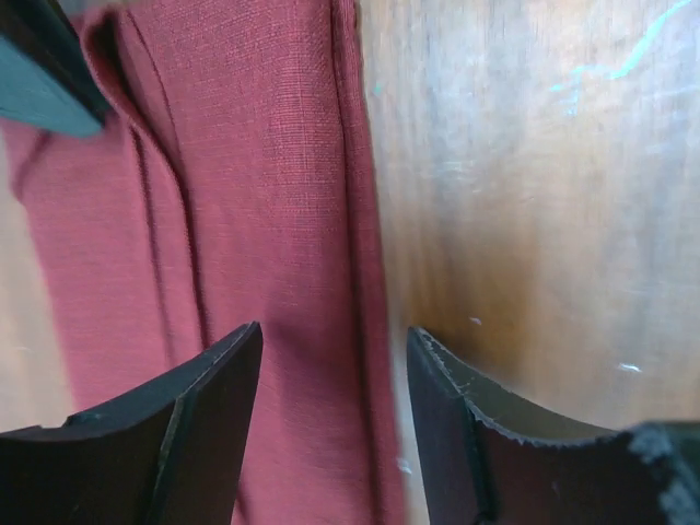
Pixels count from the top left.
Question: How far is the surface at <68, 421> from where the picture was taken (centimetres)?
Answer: Approximately 7.1 cm.

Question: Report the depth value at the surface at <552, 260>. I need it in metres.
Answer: Roughly 0.129 m from the viewpoint.

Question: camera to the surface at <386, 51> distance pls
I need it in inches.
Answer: 5.3 in.

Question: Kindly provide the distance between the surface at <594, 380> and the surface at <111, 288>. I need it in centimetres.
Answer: Approximately 20.5 cm.

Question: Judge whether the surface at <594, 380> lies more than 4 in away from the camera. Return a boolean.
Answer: true

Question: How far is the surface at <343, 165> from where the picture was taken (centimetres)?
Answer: 14.3 cm or so.

